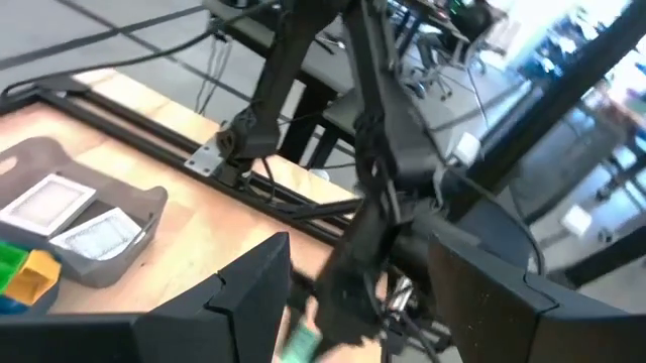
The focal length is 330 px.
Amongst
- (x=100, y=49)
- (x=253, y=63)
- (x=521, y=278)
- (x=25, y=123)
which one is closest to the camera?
(x=521, y=278)

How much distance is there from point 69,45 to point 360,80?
2492 mm

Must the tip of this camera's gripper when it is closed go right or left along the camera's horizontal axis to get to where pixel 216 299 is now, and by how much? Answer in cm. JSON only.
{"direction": "left", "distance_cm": 3.1}

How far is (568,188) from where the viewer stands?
60.31 inches

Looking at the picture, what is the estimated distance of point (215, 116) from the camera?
218.4cm

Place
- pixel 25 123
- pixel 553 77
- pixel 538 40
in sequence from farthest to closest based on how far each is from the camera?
pixel 538 40 → pixel 25 123 → pixel 553 77

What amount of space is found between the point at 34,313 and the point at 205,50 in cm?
279.7

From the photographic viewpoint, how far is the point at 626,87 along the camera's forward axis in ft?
12.217

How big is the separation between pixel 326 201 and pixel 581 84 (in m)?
0.479

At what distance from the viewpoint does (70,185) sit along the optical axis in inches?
18.59

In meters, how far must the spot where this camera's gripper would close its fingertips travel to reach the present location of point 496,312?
0.049

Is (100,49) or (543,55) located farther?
(543,55)

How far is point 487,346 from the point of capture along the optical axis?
0.238 feet

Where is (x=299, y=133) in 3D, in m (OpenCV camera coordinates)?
(-0.074, -0.144, 0.920)

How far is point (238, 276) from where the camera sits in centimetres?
7.3

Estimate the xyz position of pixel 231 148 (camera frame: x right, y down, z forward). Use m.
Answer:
(-0.164, -0.063, 0.569)

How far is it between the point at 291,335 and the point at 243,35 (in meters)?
0.775

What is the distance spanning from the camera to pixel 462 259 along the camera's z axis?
81 millimetres

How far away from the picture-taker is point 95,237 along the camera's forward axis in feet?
1.431

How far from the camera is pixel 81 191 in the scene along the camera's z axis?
1.552 feet

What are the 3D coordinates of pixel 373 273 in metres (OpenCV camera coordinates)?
(0.045, 0.084, 0.308)

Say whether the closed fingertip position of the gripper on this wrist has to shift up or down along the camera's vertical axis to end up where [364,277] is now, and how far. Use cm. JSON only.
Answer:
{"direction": "down", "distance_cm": 6.8}

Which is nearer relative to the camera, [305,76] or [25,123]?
[25,123]

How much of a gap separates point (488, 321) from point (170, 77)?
2582mm

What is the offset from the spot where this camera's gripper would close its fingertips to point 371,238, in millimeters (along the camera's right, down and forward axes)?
(33, 31, 196)

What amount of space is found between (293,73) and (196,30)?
114.51 inches

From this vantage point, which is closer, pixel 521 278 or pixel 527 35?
pixel 521 278
